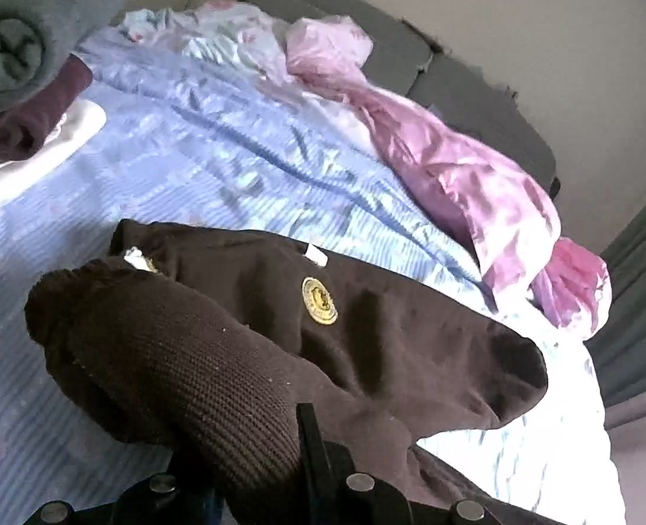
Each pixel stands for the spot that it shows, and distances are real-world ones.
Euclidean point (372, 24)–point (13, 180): 177.1 centimeters.
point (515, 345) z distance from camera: 44.6 centimeters.
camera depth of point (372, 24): 151.2 centimeters.
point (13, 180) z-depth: 23.1 centimeters.
